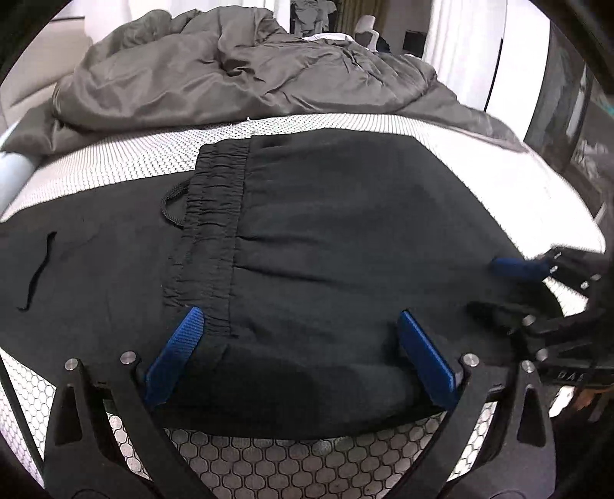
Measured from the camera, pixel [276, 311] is 125 millimetres away.
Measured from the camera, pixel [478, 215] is 190 millimetres away.
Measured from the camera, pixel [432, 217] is 183 millimetres away.
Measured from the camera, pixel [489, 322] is 121 millimetres away.
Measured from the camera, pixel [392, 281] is 143 millimetres away.
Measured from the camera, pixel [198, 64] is 385 millimetres away.
